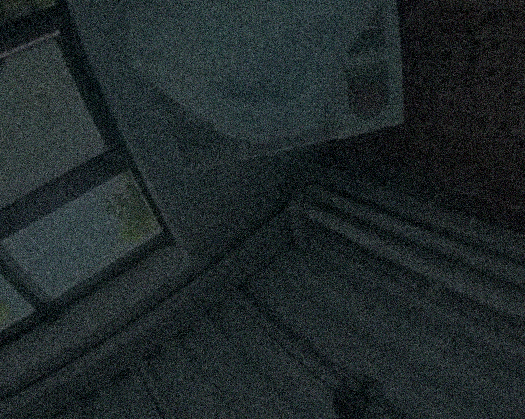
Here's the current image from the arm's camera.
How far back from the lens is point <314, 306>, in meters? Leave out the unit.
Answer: 1.67
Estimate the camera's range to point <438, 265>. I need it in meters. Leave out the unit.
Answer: 1.22
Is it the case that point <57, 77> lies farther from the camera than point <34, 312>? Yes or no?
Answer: no
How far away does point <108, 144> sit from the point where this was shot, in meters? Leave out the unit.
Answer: 1.40
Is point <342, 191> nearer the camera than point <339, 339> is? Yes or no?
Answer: no
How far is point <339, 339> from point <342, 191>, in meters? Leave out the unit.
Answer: 0.86
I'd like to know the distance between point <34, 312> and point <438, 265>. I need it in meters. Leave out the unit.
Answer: 2.17
